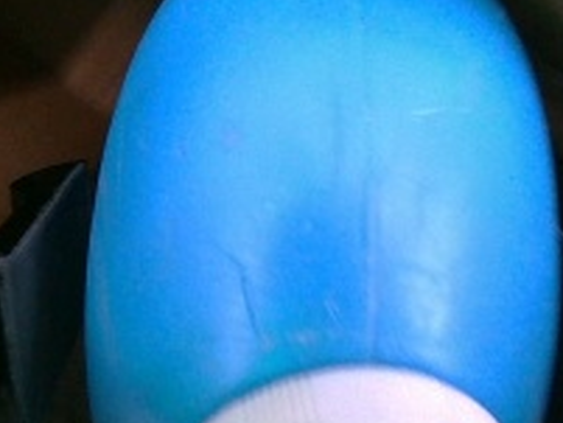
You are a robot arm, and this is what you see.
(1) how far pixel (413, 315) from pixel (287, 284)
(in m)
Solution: Approximately 0.014 m.
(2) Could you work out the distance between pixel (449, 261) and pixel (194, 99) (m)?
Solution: Approximately 0.033 m.
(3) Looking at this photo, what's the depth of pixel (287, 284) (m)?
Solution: Approximately 0.064 m.
